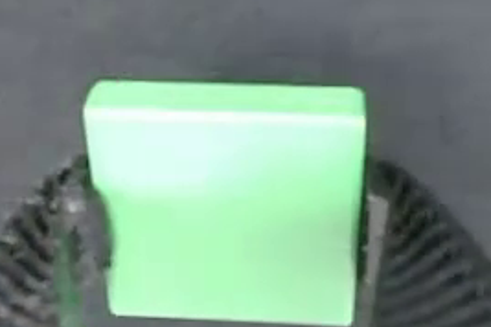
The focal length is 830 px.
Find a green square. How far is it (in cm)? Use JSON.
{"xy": [227, 204], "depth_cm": 12.1}
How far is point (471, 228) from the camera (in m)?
0.150
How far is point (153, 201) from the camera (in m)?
0.122
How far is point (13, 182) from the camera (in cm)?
14.3
